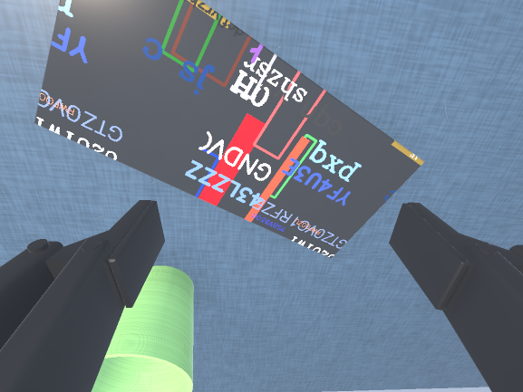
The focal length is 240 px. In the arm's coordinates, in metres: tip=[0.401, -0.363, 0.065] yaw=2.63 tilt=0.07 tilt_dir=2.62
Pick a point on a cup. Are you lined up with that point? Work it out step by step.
Cup: pixel (151, 338)
Where the gripper would land: (263, 159)
Error right in the picture ~ -0.078 m
Error up in the picture ~ -0.109 m
Picture right, in the arm's axes = (cos(yaw), sin(yaw)) = (cos(2.63), sin(2.63)) = (-0.872, 0.490)
Picture up, in the arm's axes = (-sin(yaw), cos(yaw)) = (-0.490, -0.872)
Move = error right * picture right + error up * picture up = -0.078 * (-0.872, 0.490) + (-0.109) * (-0.490, -0.872) = (0.121, 0.057) m
New position = tip + move = (0.401, -0.363) + (0.121, 0.057) = (0.522, -0.306) m
Distance to move = sqrt(0.121**2 + 0.057**2) = 0.134 m
Lined up (within 0.02 m)? 0.134 >= 0.02, so no
